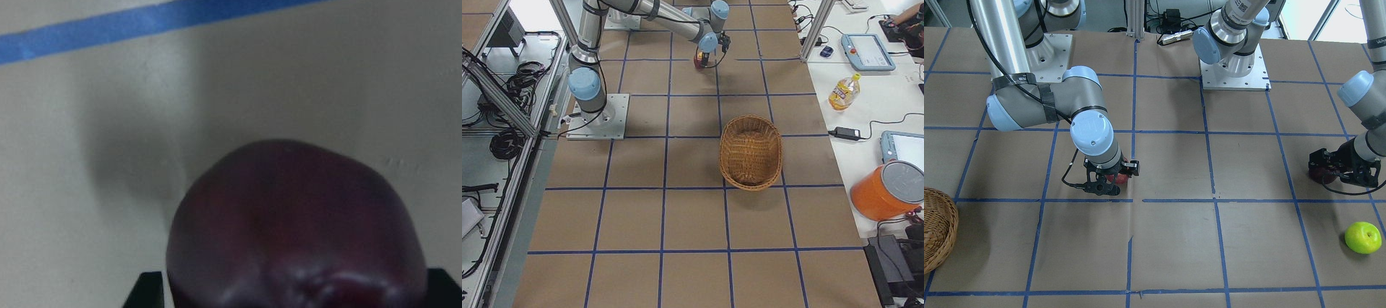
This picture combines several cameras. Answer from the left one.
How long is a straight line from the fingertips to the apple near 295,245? 5 cm
